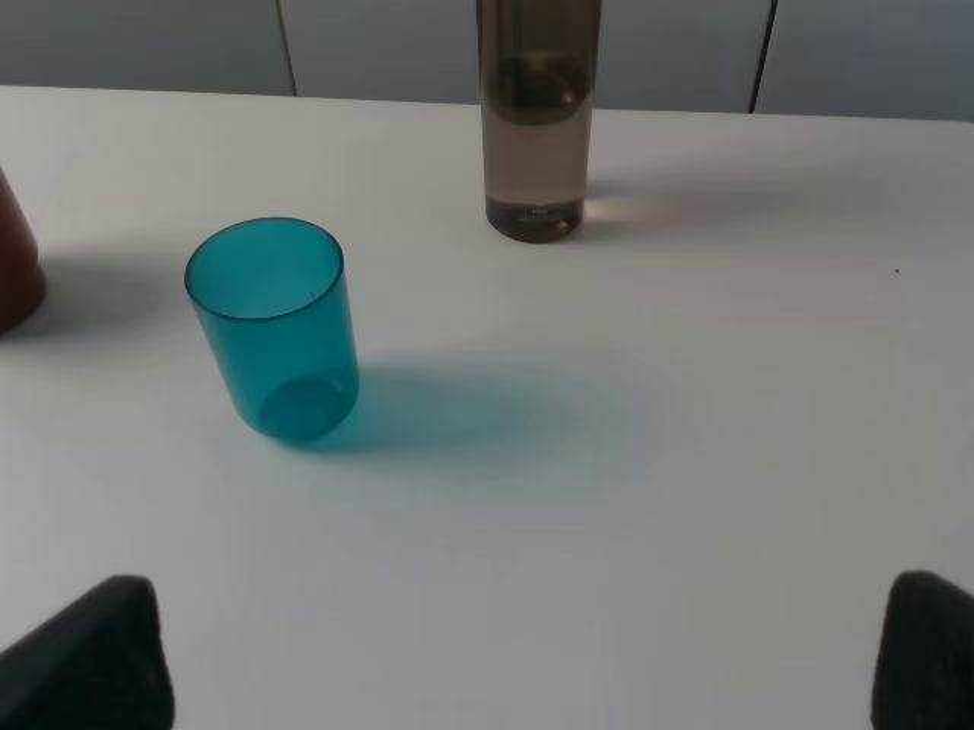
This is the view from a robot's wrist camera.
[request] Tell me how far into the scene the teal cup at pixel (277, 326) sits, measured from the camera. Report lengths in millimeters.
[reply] Approx. 394 millimeters
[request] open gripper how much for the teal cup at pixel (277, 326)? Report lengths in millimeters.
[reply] Approx. 63 millimeters
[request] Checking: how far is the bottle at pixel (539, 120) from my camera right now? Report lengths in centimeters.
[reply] Approx. 51.2 centimeters
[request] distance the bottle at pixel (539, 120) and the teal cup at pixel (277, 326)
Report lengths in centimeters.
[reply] Approx. 20.4 centimeters
